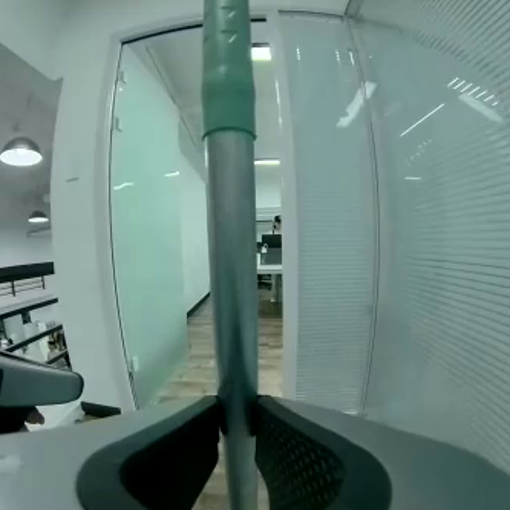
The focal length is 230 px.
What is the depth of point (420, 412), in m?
0.68
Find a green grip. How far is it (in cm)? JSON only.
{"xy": [228, 72], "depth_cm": 7.9}
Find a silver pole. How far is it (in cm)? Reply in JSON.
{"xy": [228, 147], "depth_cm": 8.6}
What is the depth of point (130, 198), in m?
1.26
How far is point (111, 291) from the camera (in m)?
1.11
